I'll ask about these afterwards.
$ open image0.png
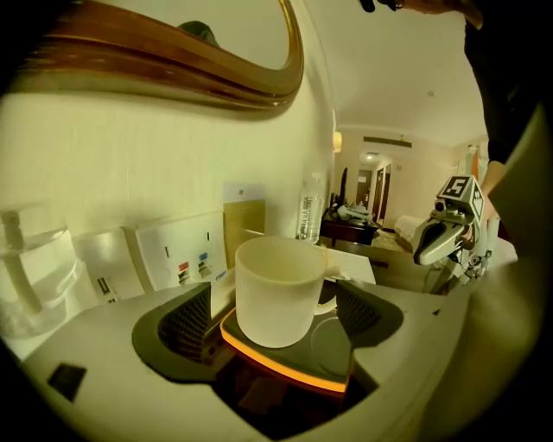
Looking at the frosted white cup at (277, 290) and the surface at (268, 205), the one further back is the surface at (268, 205).
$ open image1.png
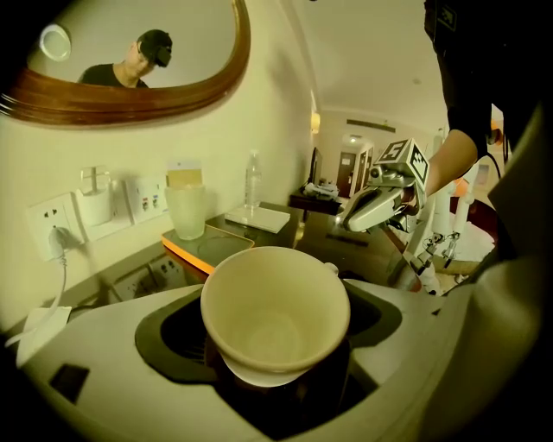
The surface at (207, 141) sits thirty-two centimetres from the camera.
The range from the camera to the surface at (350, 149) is three hundred fifty-eight centimetres.
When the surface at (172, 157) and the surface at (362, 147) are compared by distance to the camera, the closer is the surface at (172, 157).
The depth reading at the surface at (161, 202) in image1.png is twenty-four centimetres.
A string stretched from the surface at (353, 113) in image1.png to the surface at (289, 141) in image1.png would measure four hundred ten centimetres.
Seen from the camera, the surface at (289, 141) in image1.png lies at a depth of ninety-seven centimetres.
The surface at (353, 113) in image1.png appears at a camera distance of two hundred ninety-nine centimetres.
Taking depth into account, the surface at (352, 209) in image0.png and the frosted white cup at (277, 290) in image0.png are one hundred thirty-five centimetres apart.
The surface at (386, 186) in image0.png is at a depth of three hundred thirty-seven centimetres.
